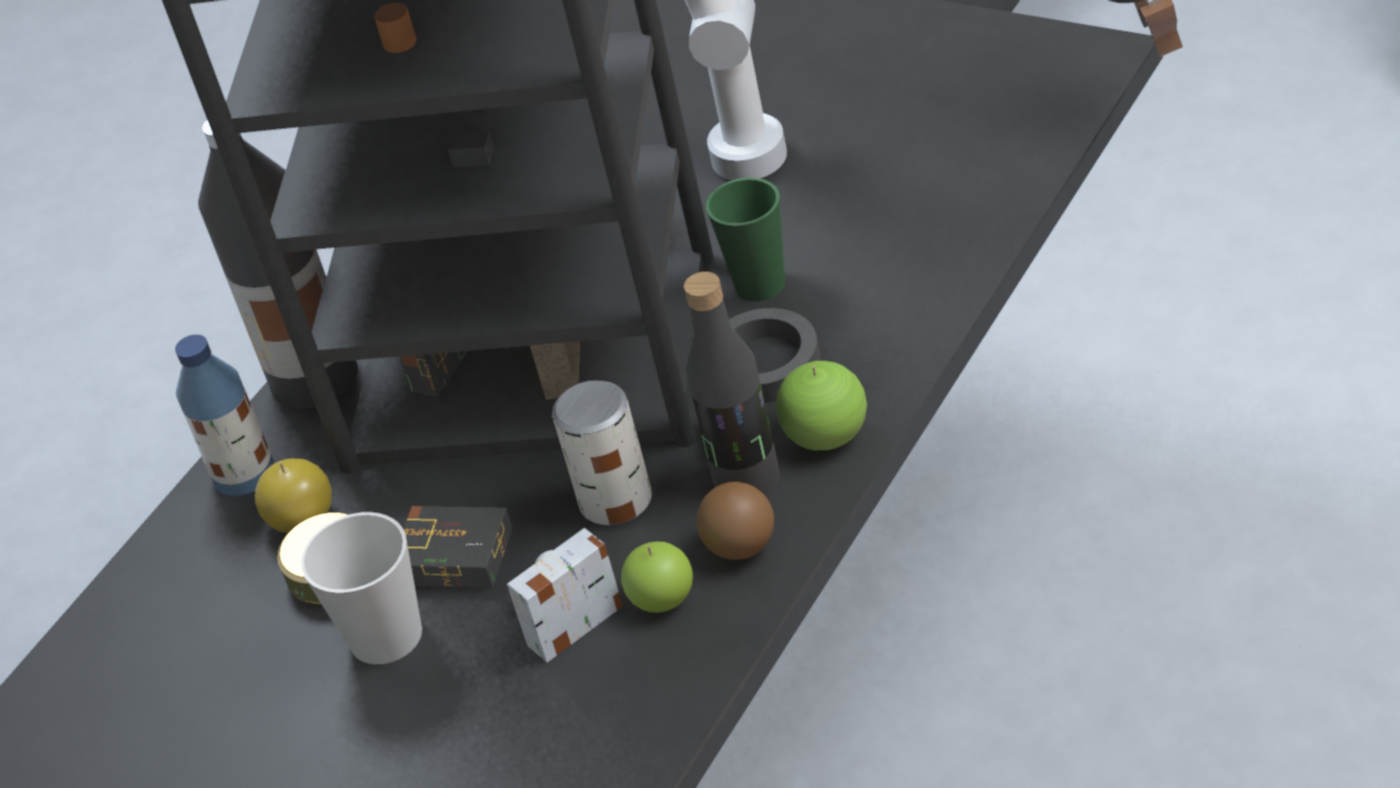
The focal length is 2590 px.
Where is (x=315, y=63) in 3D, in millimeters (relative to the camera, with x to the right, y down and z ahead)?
(-324, -278, 2183)

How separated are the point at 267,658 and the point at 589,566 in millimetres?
308

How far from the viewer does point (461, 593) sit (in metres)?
2.274

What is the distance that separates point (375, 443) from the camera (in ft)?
7.918

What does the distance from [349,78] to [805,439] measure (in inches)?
19.99

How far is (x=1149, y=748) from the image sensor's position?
2.888 meters

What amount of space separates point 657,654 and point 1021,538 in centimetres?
106.2

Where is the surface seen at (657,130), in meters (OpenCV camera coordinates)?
(-0.045, -0.276, 2.718)

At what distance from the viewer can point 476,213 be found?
220.9 centimetres

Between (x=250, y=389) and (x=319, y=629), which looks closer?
(x=319, y=629)

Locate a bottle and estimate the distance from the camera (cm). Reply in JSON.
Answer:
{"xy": [220, 418], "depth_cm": 235.4}

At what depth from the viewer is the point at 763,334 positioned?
244.7cm

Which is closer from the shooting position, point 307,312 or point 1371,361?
point 307,312

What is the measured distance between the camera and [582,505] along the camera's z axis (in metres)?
2.298

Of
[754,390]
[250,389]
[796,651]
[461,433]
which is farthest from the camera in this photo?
[250,389]

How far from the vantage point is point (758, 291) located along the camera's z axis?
247.9cm

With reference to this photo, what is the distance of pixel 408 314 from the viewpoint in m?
2.335

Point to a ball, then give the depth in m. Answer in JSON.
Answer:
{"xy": [735, 520], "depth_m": 2.200}

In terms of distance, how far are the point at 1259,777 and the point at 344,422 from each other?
3.652 ft
